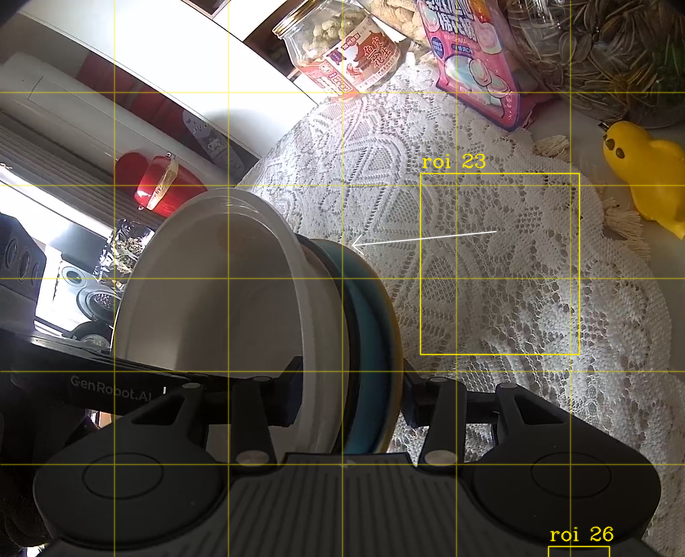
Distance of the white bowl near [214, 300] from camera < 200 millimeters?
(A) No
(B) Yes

B

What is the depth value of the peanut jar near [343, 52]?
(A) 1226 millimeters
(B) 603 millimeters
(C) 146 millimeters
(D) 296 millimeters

D

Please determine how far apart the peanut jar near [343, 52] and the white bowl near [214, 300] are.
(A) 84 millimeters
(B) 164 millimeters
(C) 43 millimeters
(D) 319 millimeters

D

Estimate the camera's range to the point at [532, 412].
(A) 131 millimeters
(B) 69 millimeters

B

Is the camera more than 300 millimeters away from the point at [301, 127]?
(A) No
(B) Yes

B

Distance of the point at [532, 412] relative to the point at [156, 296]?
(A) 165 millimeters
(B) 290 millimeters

A

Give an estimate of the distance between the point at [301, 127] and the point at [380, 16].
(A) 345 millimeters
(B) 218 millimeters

B

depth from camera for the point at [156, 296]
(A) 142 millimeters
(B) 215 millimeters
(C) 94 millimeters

A

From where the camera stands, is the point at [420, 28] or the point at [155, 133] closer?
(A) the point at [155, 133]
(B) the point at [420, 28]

B

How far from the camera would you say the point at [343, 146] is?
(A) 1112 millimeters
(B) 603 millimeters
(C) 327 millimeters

C

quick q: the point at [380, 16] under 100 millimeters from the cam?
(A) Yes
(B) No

B

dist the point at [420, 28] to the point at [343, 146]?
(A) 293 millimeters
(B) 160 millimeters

B

